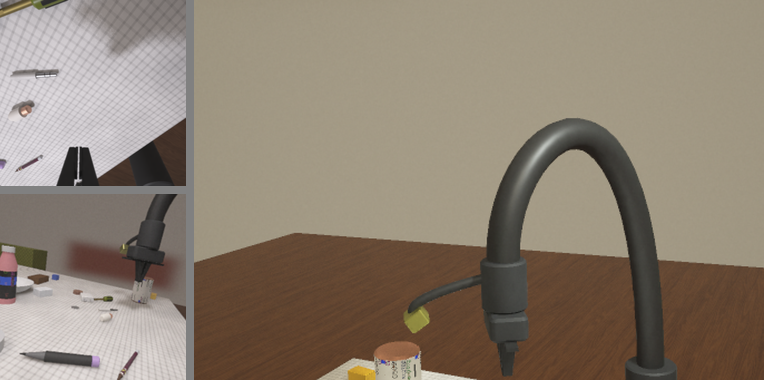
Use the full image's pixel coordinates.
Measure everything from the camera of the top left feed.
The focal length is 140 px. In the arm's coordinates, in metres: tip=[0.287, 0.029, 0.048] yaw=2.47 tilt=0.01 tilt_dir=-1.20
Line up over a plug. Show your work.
Plug: at (31, 75)
Spot straight below the gripper: (81, 88)
Error right in the picture ≈ -0.069 m
Error up in the picture ≈ 0.024 m
Picture right, in the arm's axes = (cos(yaw), sin(yaw)) = (cos(2.47), sin(2.47)) = (-0.783, 0.622)
Picture up, in the arm's axes = (-sin(yaw), cos(yaw)) = (-0.622, -0.783)
Move = error right × picture right + error up × picture up = -0.069 × (-0.783, 0.622) + 0.024 × (-0.622, -0.783) = (0.039, -0.062) m
Target = tip + move = (0.287, 0.029) + (0.039, -0.062) = (0.326, -0.033) m
Distance to move = √(0.039² + (-0.062)²) = 0.073 m
Lined up to begin with (within 0.02 m)? 0.073 ≥ 0.02, so no
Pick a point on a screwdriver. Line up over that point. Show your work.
Screwdriver: at (26, 4)
Spot straight below the gripper: (81, 88)
Error right in the picture ≈ -0.060 m
Error up in the picture ≈ 0.111 m
Picture right, in the arm's axes = (cos(yaw), sin(yaw)) = (cos(2.47), sin(2.47)) = (-0.783, 0.622)
Picture up, in the arm's axes = (-sin(yaw), cos(yaw)) = (-0.622, -0.783)
Move = error right × picture right + error up × picture up = -0.060 × (-0.783, 0.622) + 0.111 × (-0.622, -0.783) = (-0.022, -0.124) m
Target = tip + move = (0.287, 0.029) + (-0.022, -0.124) = (0.265, -0.095) m
Distance to move = √((-0.022)² + (-0.124)²) = 0.126 m
Lined up to begin with (within 0.02 m)? 0.126 ≥ 0.02, so no
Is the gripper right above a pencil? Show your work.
Pencil: at (29, 163)
Spot straight below the gripper: (81, 88)
Error right in the picture ≈ -0.113 m
Error up in the picture ≈ -0.200 m
Picture right, in the arm's axes = (cos(yaw), sin(yaw)) = (cos(2.47), sin(2.47)) = (-0.783, 0.622)
Picture up, in the arm's axes = (-sin(yaw), cos(yaw)) = (-0.622, -0.783)
Move = error right × picture right + error up × picture up = -0.113 × (-0.783, 0.622) + (-0.200) × (-0.622, -0.783) = (0.213, 0.086) m
Target = tip + move = (0.287, 0.029) + (0.213, 0.086) = (0.500, 0.115) m
Distance to move = √(0.213² + 0.086²) = 0.230 m
Lined up (within 0.02 m)? 0.230 ≥ 0.02, so no
